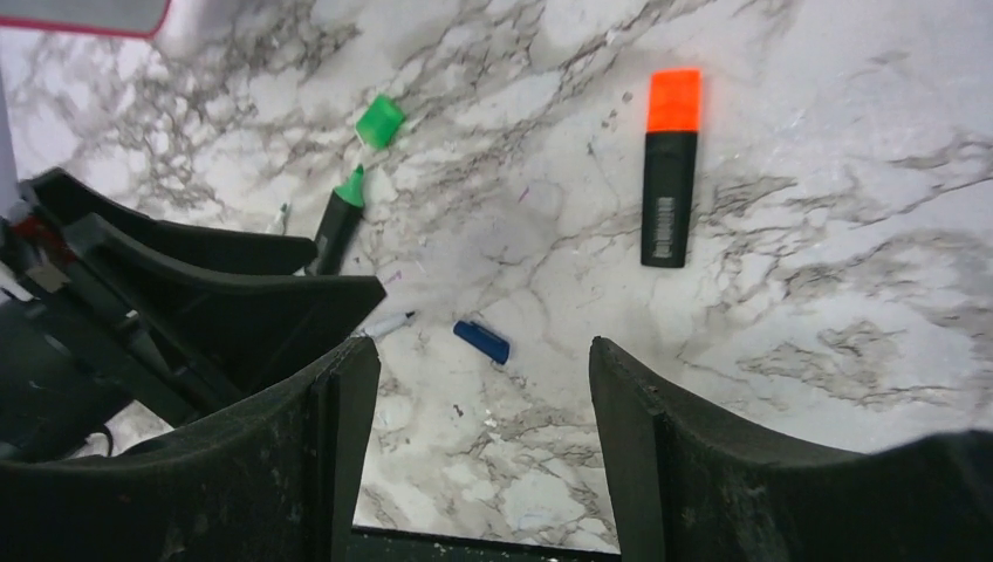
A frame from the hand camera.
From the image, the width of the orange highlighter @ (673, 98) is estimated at 1.0 inches.
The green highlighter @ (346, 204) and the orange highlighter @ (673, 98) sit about 9.1 inches from each other.
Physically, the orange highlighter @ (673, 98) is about 4.1 inches in length.
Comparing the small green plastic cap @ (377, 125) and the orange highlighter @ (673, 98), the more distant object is the small green plastic cap.
